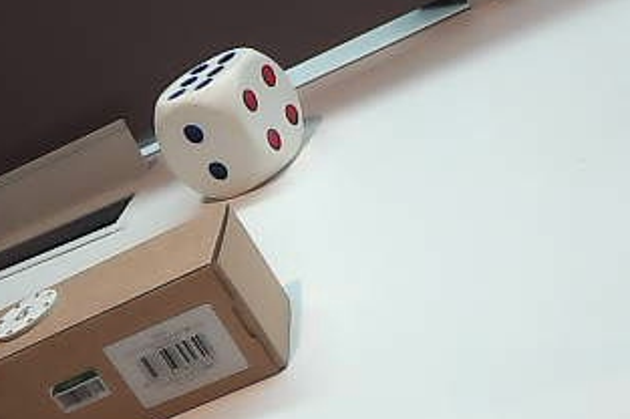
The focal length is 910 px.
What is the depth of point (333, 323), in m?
0.454
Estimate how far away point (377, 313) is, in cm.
44.0
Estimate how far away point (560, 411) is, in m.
0.325
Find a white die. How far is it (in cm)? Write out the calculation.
Location: (228, 125)
Edge pixels: (168, 166), (292, 83)
Span in the image = √((292 - 168)² + (166 - 83)²) = 149 px
Real span ≈ 11.0 cm
Distance = focal length × real span / span in the image = 910 × 11.0 / 149 = 67.2 cm
